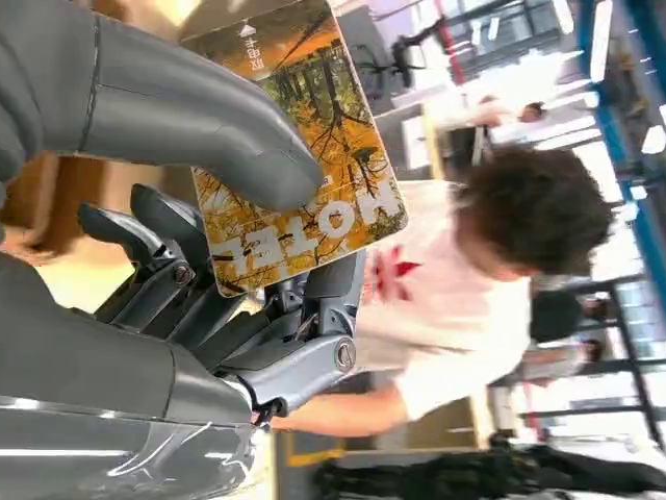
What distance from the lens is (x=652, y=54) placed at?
135.13 inches

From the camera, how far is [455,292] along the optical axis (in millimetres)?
827

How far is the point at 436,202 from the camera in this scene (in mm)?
892

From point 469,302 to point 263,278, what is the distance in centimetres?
74.4

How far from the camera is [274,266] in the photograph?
0.409 ft

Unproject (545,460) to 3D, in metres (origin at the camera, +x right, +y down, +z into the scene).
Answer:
(0.768, 0.763, 1.642)

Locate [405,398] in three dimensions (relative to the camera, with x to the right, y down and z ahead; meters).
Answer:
(0.117, 0.241, 0.735)

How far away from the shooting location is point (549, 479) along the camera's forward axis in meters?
1.609

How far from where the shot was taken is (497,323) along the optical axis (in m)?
0.799

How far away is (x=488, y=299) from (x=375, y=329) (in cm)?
21.6

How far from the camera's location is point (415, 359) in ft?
2.644

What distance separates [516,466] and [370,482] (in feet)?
2.049

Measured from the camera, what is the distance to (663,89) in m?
3.456

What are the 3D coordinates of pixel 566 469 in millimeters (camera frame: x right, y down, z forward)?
(816, 768, 1590)

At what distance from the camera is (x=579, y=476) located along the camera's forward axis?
156.2cm
